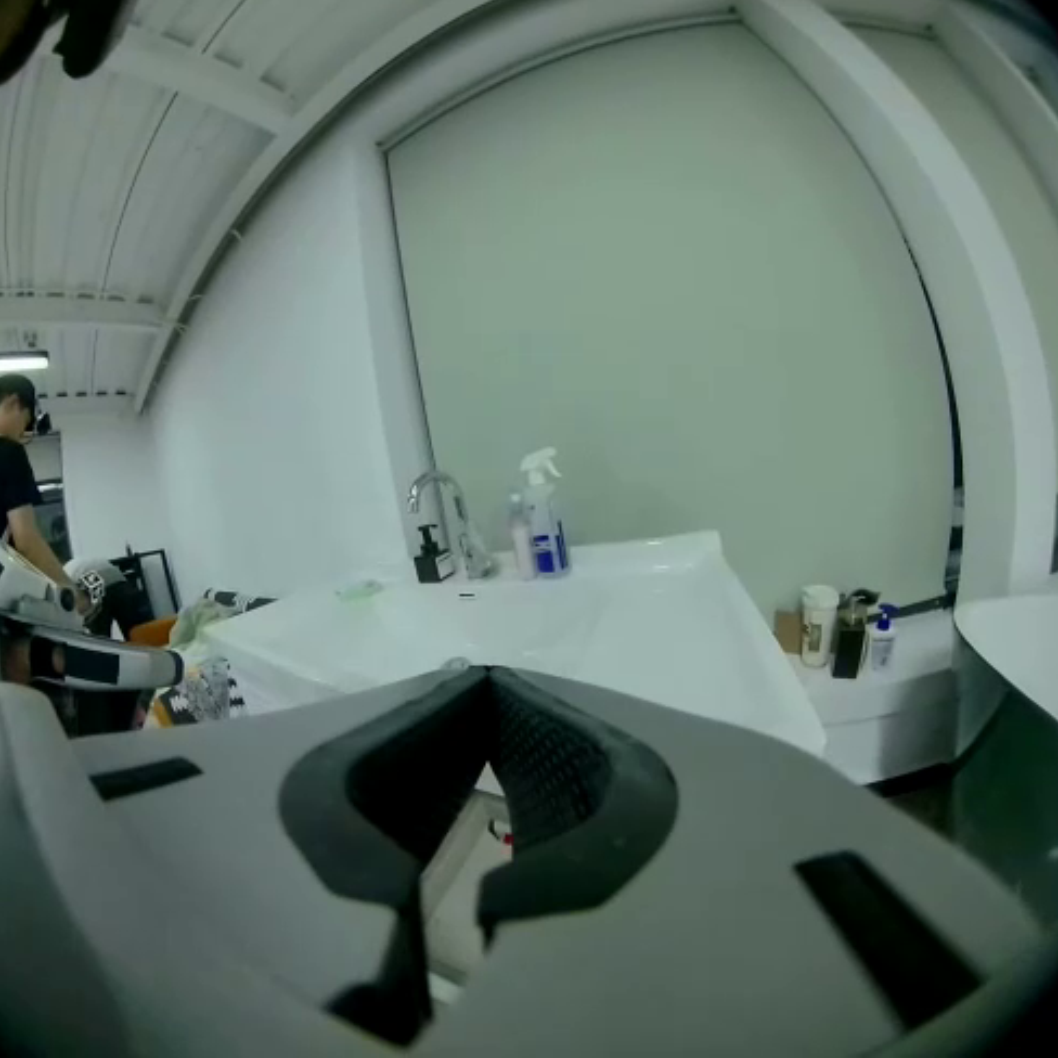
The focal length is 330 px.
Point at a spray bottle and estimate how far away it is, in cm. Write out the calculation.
Pixel: (547, 532)
Opposite edges: (537, 451), (551, 576)
Span in pixels = √((551 − 537)² + (576 − 451)²) = 126 px
Actual span ≈ 24.1 cm
Distance = focal length × actual span ÷ span in pixels = 330 × 24.1 ÷ 126 = 63.1 cm
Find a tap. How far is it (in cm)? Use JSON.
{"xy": [480, 562], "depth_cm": 71.6}
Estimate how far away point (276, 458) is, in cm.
117.5
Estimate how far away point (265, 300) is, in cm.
114.4
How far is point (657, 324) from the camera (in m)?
0.708
